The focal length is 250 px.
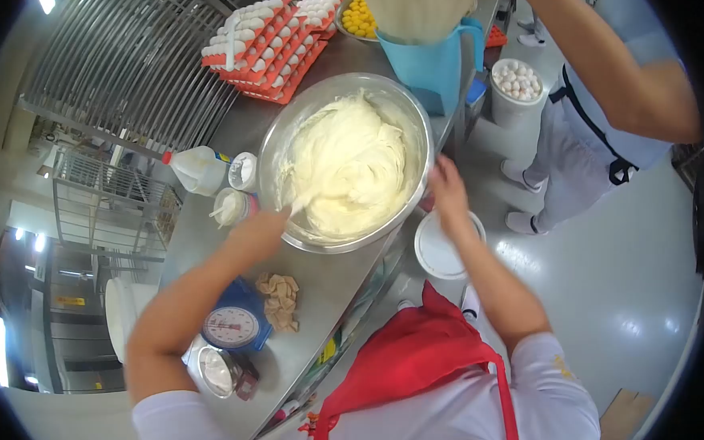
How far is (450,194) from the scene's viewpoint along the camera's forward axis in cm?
35.6

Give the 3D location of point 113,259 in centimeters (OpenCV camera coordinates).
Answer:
(-406.3, 70.4, 265.3)

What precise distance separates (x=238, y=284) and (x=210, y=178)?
348 mm

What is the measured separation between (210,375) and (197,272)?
62.4 cm

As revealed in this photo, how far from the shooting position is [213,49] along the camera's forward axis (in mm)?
574

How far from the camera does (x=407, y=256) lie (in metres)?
1.272

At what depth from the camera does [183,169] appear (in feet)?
1.934

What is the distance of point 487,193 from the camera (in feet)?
4.930

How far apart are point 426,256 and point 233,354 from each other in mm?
854

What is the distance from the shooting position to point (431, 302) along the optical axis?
2.378 feet

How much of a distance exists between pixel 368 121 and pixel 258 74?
15.47 inches

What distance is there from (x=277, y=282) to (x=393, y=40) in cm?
63.4

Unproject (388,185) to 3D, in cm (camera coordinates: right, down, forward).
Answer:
(7.7, -7.3, 51.6)

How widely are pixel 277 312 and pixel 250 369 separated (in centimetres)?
26.4

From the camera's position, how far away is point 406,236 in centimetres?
125.3

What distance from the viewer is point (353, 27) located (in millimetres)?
554

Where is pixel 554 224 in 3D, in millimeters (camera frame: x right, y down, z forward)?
(781, 20, 705)

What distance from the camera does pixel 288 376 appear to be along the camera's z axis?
0.605 m
